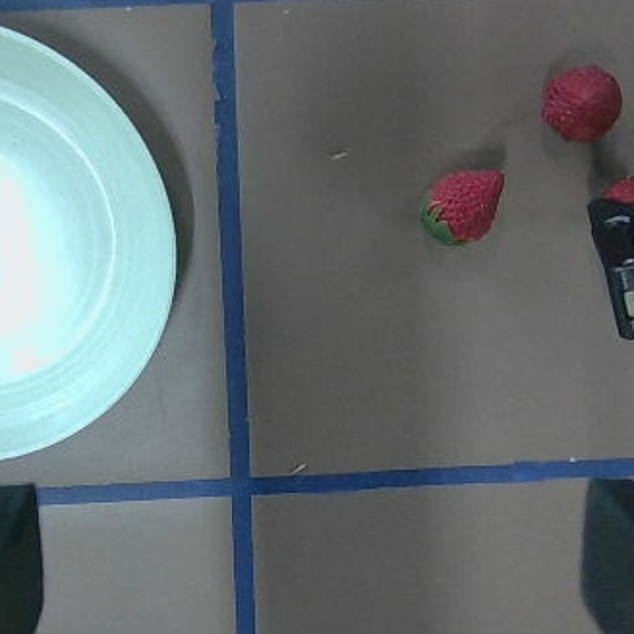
If the jaws kept going straight ahead, would they pass within 4 centimeters of the strawberry at (459,211)? Return a boolean.
false

